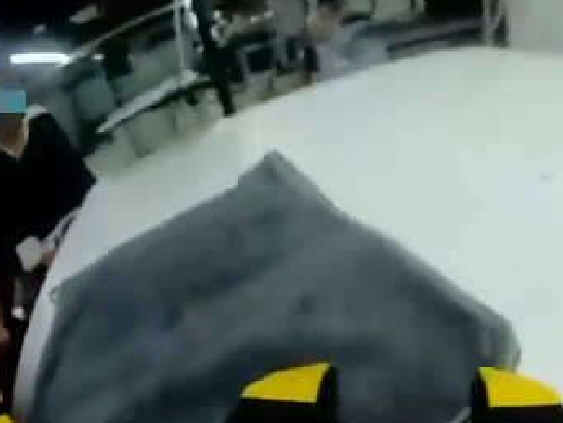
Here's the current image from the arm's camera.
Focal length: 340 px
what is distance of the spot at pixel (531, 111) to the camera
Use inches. 14.6 inches
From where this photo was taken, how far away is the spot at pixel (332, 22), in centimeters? 276.3 centimeters
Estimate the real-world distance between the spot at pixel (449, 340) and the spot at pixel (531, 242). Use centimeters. 11.0 centimeters
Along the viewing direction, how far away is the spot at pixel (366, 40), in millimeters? 2168 millimeters
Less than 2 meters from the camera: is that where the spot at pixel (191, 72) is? Yep
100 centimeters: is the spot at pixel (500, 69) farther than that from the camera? Nope
